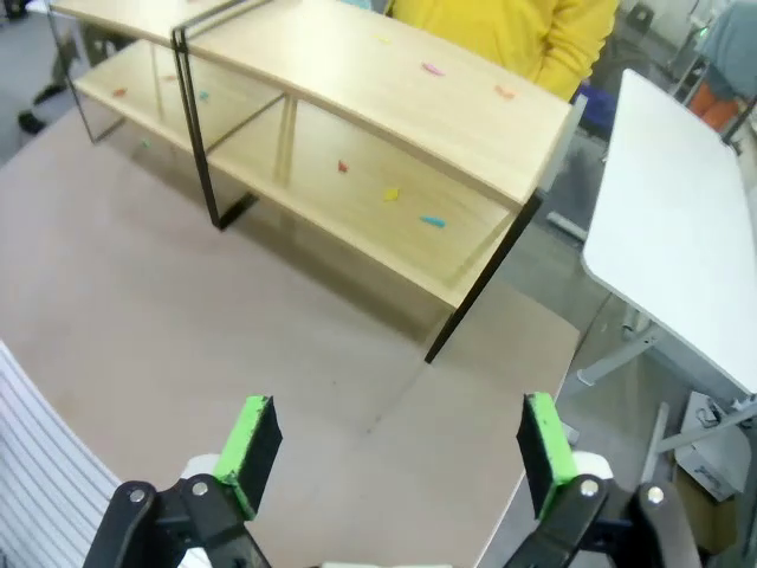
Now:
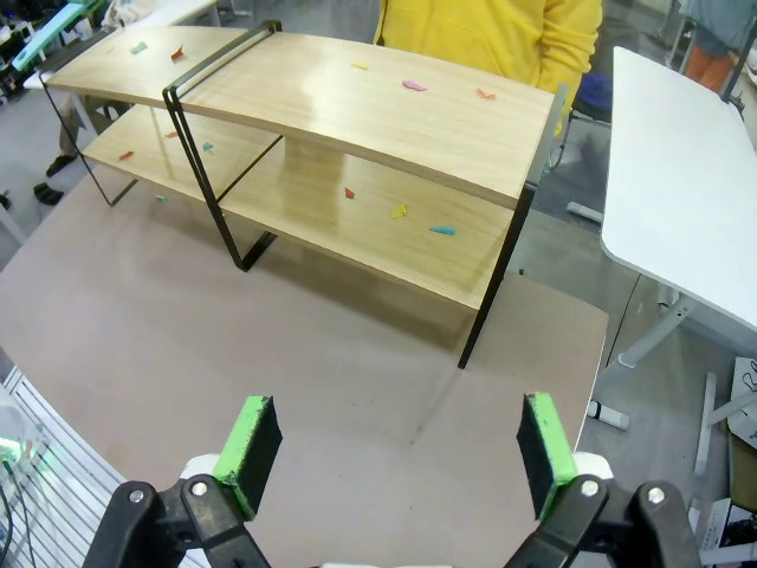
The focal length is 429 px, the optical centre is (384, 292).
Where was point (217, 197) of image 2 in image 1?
[205, 149]
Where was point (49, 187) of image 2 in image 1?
[33, 116]
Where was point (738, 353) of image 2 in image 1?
[695, 388]
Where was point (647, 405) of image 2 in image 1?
[597, 424]
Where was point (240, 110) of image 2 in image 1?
[250, 63]
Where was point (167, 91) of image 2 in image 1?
[176, 31]
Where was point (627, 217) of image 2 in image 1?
[613, 238]
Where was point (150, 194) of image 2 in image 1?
[135, 137]
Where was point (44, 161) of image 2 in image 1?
[32, 89]
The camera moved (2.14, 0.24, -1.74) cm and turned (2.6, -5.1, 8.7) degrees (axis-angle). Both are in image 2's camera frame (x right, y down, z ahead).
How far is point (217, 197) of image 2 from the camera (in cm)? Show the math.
In image 1: (205, 149)
Lens distortion: too large to triangulate
Depth by eye ≈ 60.0 cm
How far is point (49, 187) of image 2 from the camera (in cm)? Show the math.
In image 1: (33, 116)
Lens distortion: too large to triangulate
Depth by eye ≈ 181.4 cm
